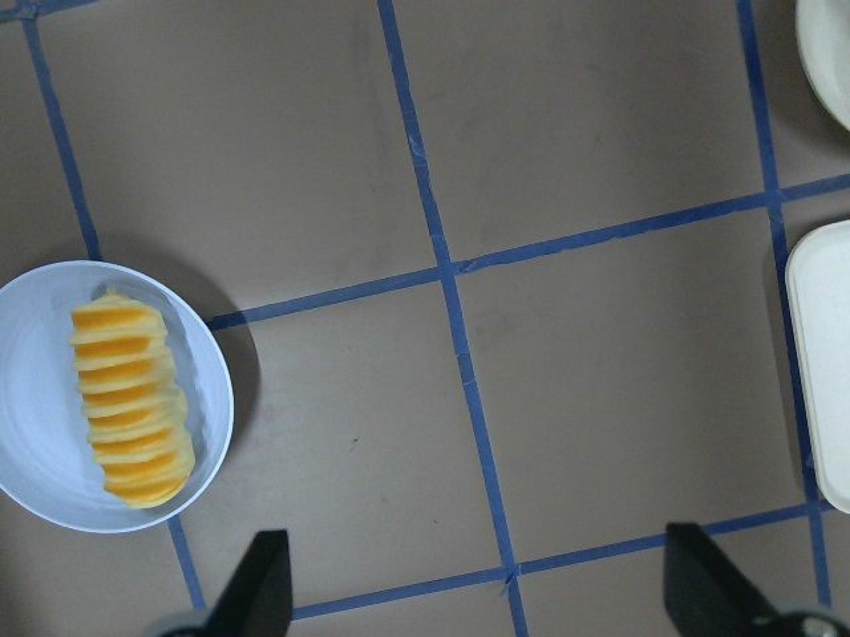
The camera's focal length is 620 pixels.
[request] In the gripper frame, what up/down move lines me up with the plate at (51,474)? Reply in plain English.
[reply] Move the gripper 9.3 centimetres down.
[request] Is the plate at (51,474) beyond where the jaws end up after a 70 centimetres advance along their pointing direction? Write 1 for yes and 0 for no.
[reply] 0
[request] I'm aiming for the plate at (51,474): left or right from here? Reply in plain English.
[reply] The plate at (51,474) lies to the gripper's left.
